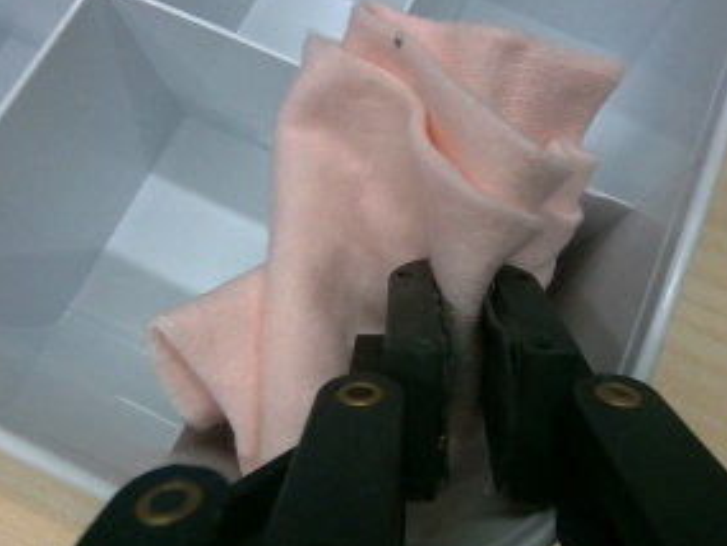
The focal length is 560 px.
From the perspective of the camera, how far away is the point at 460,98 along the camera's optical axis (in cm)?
8.3

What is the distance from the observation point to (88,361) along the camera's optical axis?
0.153 metres

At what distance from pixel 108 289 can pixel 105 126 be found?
1.78 inches

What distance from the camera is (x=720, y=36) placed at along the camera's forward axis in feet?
0.324

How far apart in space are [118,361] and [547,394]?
122 mm

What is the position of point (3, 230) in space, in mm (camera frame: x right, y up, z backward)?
(-76, 9, -124)

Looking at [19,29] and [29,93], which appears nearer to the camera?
[29,93]

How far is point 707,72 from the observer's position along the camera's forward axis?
0.319 feet

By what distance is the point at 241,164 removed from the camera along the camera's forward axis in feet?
0.547

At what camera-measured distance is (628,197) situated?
100 mm

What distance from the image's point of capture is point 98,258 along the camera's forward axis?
16.0 centimetres

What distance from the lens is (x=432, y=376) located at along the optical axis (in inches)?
2.89

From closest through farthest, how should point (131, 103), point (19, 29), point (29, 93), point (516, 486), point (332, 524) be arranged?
point (332, 524)
point (516, 486)
point (29, 93)
point (131, 103)
point (19, 29)

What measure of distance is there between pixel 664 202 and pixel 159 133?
13.3cm

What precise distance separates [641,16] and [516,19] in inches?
1.52

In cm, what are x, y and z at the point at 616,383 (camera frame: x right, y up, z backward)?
(3.2, -1.4, -6.7)

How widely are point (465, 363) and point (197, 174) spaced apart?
0.357ft

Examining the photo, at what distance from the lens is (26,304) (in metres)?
0.141

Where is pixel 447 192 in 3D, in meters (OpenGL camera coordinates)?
(0.013, 0.012, -0.084)

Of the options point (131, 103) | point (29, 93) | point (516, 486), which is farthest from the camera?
point (131, 103)

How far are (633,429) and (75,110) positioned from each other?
128mm

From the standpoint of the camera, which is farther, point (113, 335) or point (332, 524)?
point (113, 335)

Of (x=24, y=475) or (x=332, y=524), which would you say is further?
(x=24, y=475)
